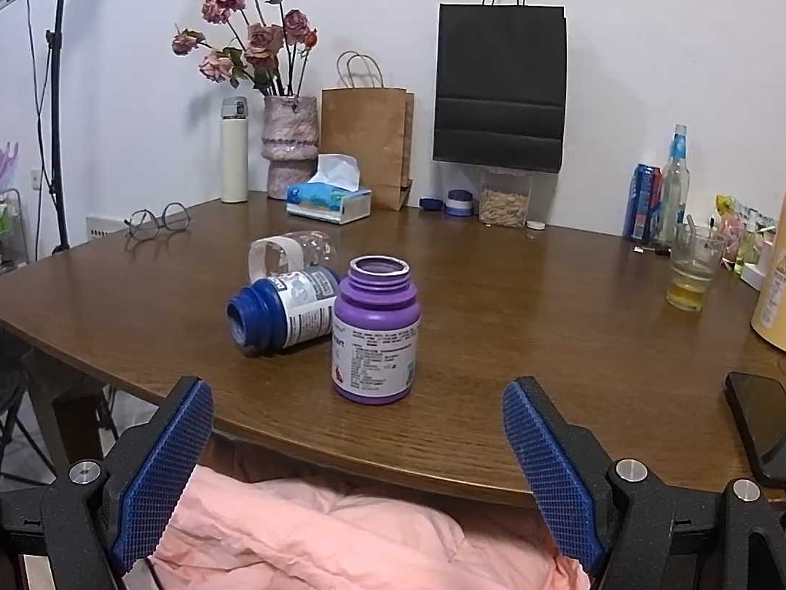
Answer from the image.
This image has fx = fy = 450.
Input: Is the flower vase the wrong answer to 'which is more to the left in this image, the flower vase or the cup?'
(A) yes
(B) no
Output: B
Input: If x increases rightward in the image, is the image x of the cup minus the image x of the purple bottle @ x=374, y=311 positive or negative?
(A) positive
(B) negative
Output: A
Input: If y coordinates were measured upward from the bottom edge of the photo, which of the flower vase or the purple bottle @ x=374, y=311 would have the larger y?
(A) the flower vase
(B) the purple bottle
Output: A
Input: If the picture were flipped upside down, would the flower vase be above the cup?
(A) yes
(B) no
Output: B
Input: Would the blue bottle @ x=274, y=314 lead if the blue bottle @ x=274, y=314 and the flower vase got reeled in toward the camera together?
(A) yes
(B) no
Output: A
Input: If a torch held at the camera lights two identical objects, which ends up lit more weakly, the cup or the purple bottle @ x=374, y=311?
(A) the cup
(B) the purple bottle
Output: A
